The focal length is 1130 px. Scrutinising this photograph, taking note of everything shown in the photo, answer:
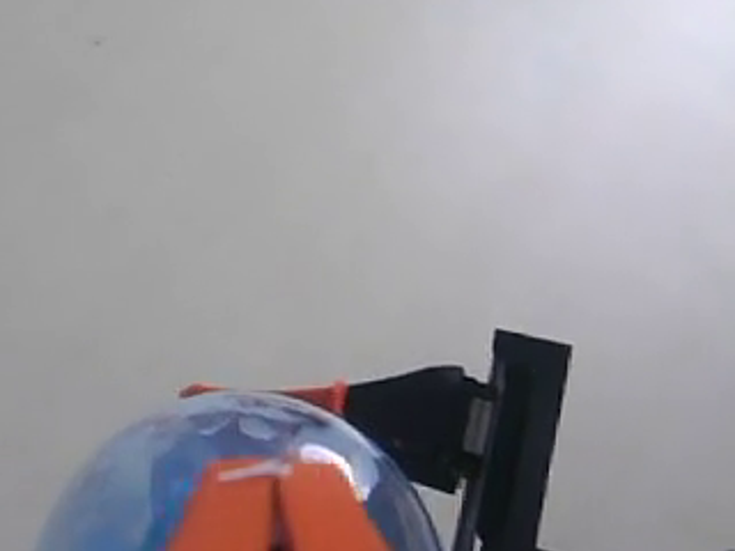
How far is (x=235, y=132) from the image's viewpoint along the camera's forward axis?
1.586 ft

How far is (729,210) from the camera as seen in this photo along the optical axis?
52.7 cm

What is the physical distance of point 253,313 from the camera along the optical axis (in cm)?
44.2

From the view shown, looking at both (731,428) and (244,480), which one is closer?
(244,480)

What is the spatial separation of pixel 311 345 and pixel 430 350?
0.049 metres

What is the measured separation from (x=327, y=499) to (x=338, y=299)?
1.147 ft

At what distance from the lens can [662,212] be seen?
51.8 centimetres

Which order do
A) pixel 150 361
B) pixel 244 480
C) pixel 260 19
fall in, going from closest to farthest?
pixel 244 480 < pixel 150 361 < pixel 260 19

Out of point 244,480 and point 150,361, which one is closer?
point 244,480

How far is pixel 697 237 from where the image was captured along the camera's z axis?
515 mm

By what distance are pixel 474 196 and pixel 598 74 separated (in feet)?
0.332

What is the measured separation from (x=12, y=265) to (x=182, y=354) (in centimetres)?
7.5

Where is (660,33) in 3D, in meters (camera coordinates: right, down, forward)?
(0.143, -0.120, 0.572)

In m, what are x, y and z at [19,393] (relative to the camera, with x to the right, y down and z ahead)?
(-0.127, 0.043, 0.407)

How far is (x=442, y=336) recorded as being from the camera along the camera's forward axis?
461 millimetres

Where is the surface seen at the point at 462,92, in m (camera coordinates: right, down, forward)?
(0.044, -0.084, 0.524)

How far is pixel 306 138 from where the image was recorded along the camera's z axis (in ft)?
1.608

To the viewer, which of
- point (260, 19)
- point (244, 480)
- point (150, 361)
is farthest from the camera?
point (260, 19)

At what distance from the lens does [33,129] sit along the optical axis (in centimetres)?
45.8

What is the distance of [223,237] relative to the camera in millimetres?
456

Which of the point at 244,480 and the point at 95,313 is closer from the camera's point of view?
the point at 244,480

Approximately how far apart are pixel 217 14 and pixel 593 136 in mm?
182

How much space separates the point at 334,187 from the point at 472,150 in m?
0.069
